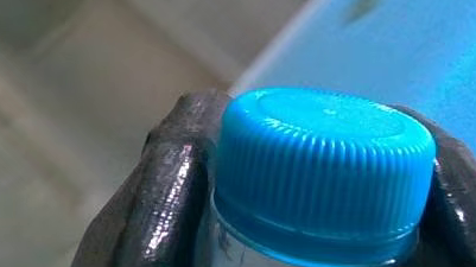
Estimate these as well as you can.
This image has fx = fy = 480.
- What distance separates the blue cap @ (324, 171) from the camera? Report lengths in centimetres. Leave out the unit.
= 5.8
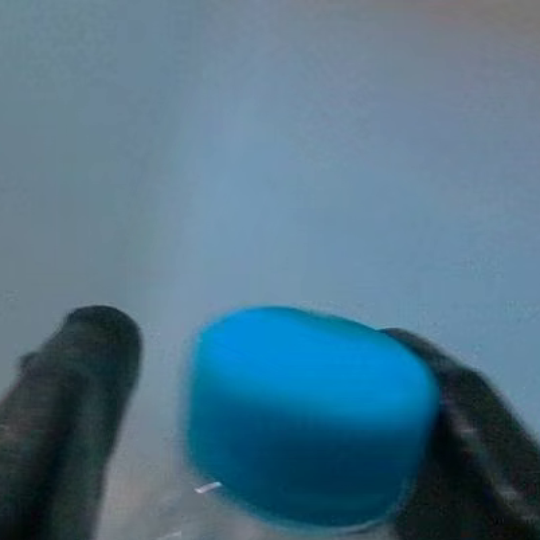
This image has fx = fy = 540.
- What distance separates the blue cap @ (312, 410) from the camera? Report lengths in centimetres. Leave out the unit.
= 6.6
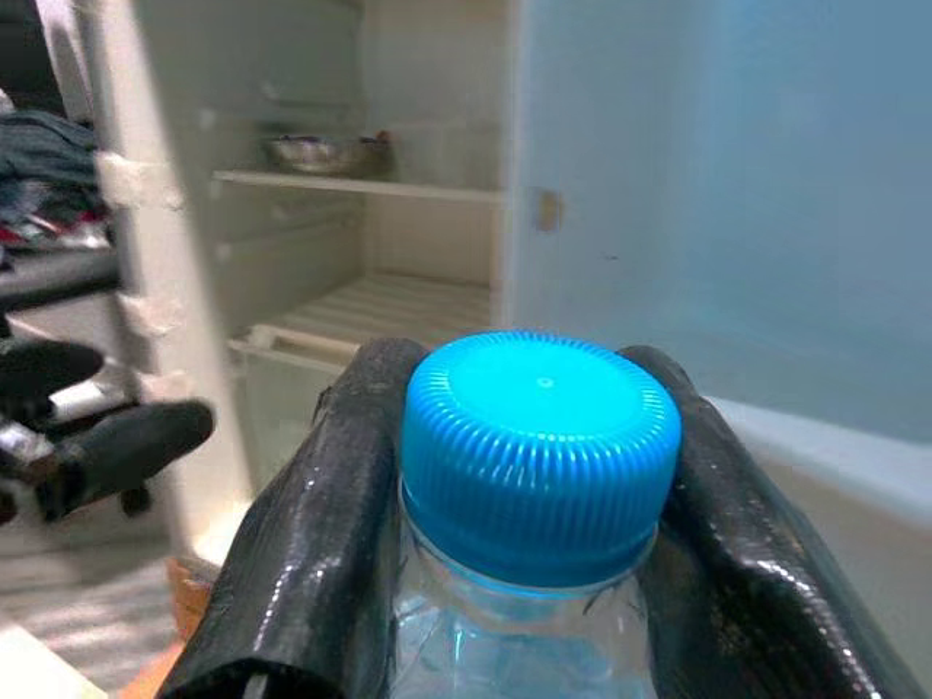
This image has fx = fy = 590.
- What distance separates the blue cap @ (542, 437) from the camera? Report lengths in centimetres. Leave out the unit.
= 5.9
